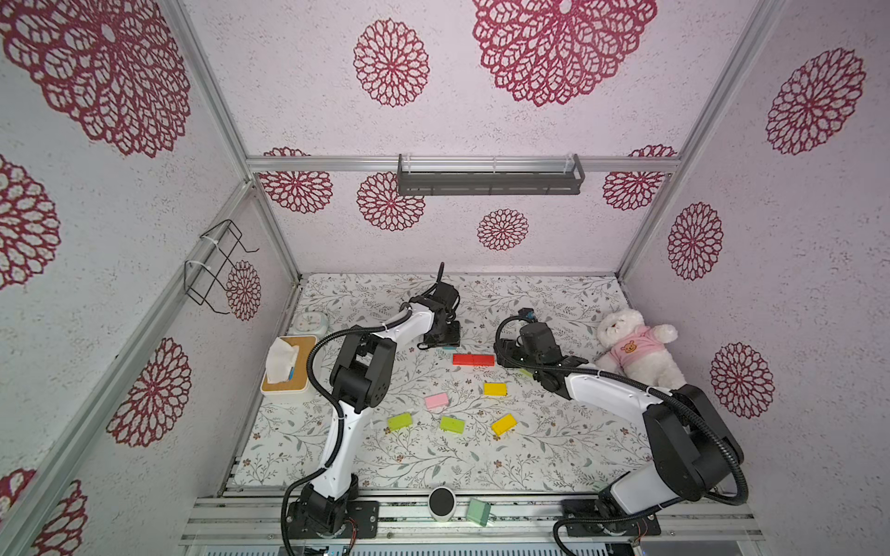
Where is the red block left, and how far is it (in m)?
(463, 359), 1.009 m
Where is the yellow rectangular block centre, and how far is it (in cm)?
(489, 388), 96.5 cm
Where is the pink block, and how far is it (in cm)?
(441, 399), 93.3 cm
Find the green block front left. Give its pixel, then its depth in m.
(405, 420), 0.904 m
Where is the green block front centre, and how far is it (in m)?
(448, 424), 0.894 m
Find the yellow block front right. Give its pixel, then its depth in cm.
(504, 424), 89.2 cm
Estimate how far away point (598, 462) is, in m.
0.837
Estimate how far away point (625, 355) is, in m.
0.949
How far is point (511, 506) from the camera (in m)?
0.790
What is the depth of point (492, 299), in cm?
117.3
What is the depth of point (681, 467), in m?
0.449
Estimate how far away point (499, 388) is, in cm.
96.0
